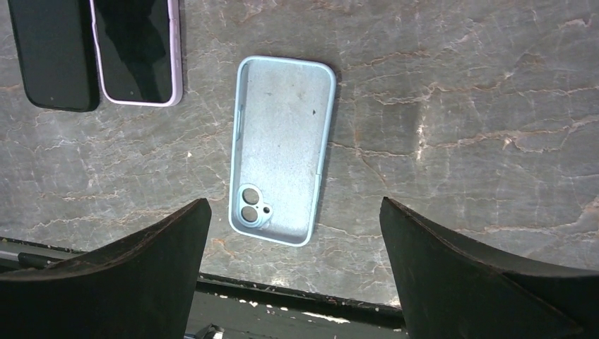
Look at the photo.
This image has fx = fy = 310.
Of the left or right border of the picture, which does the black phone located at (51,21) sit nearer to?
left
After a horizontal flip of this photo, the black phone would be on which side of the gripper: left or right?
right
